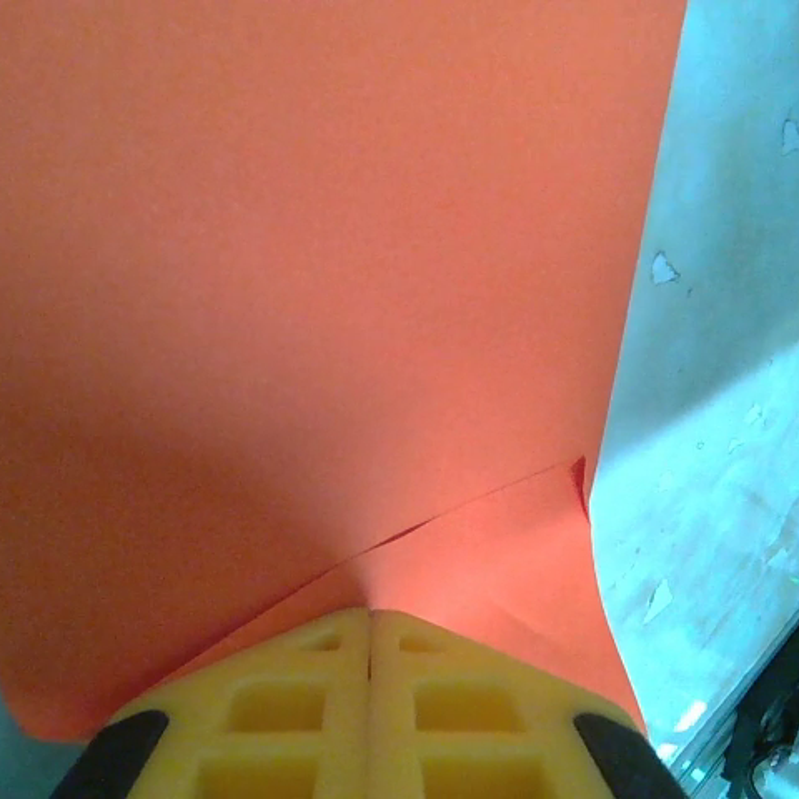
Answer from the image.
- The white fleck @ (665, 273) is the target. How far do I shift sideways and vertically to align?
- 5.5 centimeters to the right / 4.1 centimeters up.
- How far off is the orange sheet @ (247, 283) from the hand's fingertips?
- 5.6 centimeters.
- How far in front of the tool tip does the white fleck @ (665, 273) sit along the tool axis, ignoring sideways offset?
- 5.0 centimeters.
